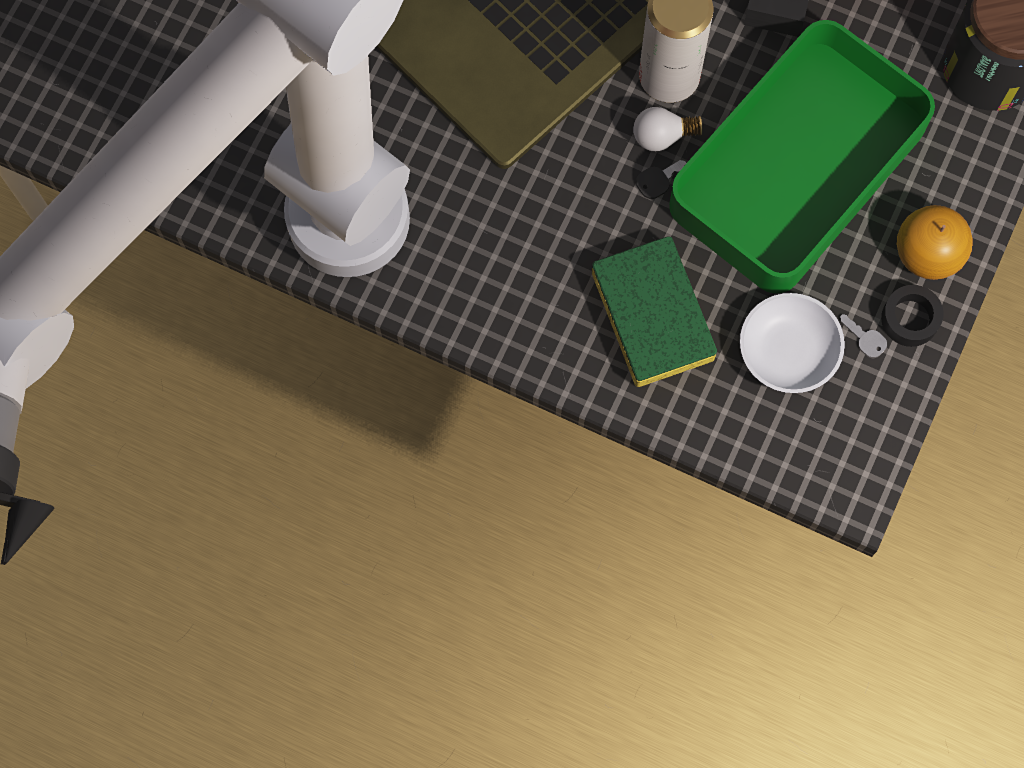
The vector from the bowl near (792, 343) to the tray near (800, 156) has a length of 17 cm.
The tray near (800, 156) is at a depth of 166 cm.
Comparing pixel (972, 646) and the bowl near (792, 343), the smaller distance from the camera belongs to the bowl near (792, 343).
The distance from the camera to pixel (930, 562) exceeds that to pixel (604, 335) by 79 cm.
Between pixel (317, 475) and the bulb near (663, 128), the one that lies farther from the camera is pixel (317, 475).
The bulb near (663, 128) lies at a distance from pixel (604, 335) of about 18 cm.
